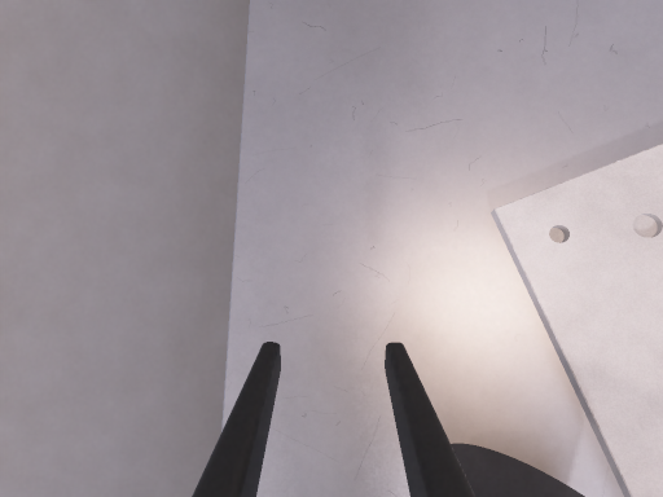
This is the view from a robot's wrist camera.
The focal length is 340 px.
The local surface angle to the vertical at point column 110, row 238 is 0°.
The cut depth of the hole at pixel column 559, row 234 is 0.3in.
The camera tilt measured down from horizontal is 74°.
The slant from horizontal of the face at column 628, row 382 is 0°.
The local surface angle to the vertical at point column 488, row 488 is 0°.
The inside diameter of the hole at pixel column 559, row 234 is 0.4in.
